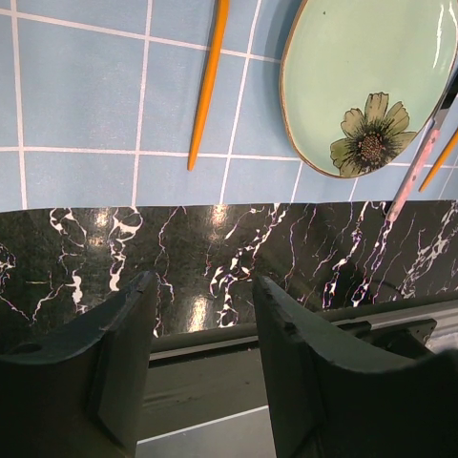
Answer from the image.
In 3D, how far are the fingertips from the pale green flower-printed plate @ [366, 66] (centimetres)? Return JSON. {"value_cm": 29.2}
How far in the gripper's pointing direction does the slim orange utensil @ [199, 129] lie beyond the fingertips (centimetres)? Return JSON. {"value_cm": 17.6}
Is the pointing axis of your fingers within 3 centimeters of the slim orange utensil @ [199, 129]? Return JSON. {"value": false}
